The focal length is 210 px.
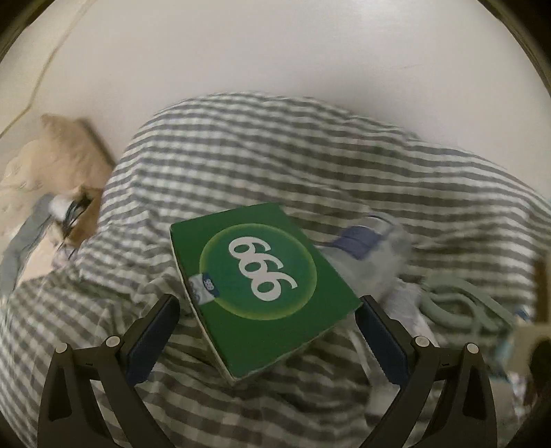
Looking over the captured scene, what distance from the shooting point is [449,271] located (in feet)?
0.533

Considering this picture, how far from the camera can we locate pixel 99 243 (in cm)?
20.8

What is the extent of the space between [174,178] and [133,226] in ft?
0.263

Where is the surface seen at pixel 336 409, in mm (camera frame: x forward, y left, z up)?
(102, -44, -129)

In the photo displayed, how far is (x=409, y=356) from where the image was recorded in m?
0.055

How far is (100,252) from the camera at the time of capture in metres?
0.196

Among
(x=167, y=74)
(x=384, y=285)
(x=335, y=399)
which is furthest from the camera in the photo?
(x=167, y=74)

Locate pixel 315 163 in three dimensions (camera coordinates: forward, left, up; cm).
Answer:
(23.6, -4.6, 7.0)

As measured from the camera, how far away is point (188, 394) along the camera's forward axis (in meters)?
0.100

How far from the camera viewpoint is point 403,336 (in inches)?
2.62

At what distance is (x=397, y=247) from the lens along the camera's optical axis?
161 mm

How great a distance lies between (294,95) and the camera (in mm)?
272

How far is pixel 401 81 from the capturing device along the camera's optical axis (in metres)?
0.201

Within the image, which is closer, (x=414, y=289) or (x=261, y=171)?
(x=414, y=289)

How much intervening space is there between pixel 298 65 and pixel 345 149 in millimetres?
140

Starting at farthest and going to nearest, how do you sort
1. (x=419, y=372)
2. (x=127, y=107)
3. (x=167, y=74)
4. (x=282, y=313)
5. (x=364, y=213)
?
1. (x=127, y=107)
2. (x=167, y=74)
3. (x=364, y=213)
4. (x=282, y=313)
5. (x=419, y=372)

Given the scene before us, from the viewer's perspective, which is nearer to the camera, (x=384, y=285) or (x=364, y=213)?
(x=384, y=285)

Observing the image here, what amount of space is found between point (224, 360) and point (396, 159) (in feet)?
0.861

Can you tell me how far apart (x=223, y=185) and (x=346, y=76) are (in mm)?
221

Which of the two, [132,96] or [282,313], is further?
[132,96]

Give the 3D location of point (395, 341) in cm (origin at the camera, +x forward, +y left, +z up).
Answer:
(6.5, -4.8, -4.6)

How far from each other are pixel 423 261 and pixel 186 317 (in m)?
0.233

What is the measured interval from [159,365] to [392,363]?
15.3 cm
